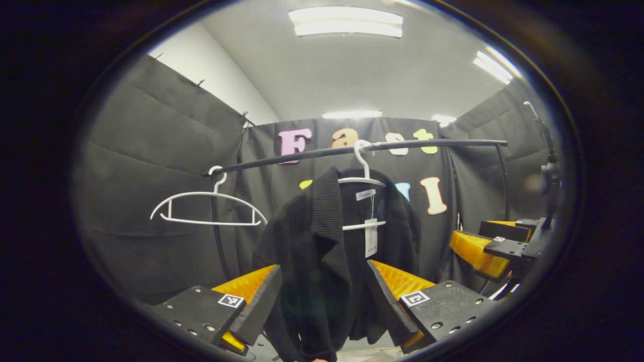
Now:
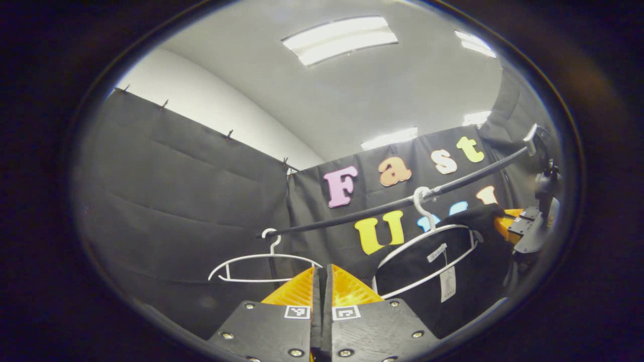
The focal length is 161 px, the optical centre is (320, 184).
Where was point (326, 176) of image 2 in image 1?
[281, 133]
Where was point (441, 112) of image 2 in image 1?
[413, 105]
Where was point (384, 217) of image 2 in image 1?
hidden
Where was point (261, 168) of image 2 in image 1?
[220, 118]
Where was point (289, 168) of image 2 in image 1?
[246, 121]
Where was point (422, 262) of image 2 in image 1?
[351, 200]
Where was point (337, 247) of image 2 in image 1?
[279, 204]
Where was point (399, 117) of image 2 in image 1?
[369, 98]
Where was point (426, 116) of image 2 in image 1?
[396, 104]
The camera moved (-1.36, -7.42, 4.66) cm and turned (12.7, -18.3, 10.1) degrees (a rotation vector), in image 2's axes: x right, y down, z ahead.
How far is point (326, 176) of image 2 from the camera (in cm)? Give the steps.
Match in image 1: (281, 133)
Lens distortion: too large to triangulate
Estimated depth ≈ 136.6 cm
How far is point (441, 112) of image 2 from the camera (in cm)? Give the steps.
Match in image 1: (413, 105)
Lens distortion: too large to triangulate
Estimated depth ≈ 184.7 cm
